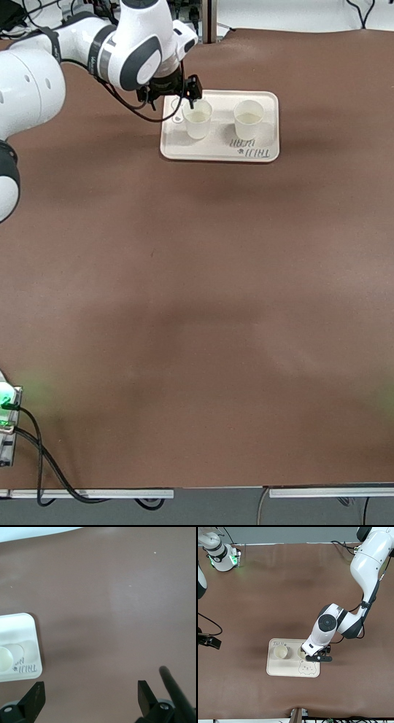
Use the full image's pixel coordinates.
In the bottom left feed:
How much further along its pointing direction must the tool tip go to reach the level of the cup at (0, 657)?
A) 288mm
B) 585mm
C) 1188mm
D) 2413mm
A
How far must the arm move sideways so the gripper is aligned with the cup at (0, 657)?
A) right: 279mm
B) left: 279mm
B
